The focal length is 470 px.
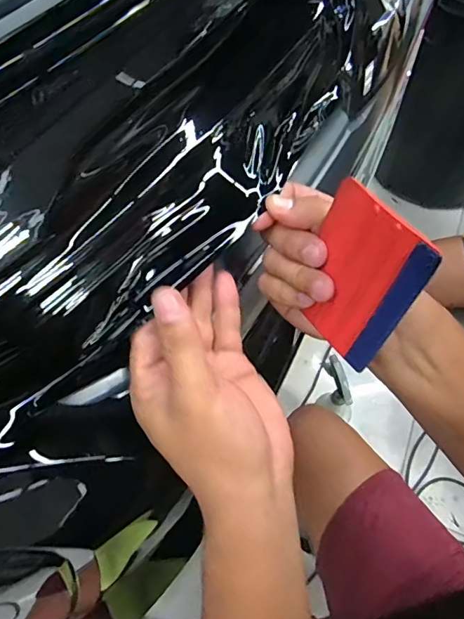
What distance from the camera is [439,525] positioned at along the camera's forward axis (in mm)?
594

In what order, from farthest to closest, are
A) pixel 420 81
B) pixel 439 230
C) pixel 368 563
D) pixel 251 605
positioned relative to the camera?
pixel 439 230, pixel 420 81, pixel 368 563, pixel 251 605

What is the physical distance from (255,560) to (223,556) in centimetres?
1.7

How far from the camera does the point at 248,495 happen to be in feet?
0.796

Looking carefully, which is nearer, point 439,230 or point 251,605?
point 251,605

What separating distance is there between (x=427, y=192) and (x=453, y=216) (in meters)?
0.111

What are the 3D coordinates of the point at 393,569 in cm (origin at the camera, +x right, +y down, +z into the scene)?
(18.8, 30.3, 54.3)

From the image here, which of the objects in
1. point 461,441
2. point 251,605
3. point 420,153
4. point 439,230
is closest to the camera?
point 251,605

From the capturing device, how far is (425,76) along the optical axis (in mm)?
1132

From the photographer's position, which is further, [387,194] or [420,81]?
[387,194]

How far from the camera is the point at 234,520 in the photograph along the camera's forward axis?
0.797 feet

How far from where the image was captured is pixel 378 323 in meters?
0.266

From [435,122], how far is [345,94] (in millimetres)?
963

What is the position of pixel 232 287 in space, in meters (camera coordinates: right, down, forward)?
(0.000, -0.014, 0.294)

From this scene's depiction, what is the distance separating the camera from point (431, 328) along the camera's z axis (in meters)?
0.311

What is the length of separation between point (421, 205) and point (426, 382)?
4.204ft

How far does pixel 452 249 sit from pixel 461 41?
1.470ft

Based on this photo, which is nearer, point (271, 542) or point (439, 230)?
point (271, 542)

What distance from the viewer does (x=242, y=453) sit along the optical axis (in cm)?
23.9

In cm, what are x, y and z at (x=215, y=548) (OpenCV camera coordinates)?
(-0.9, 12.8, 24.9)

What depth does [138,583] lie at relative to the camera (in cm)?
60.3

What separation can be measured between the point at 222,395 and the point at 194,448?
0.031 meters

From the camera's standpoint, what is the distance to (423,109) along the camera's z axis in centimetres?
120.7
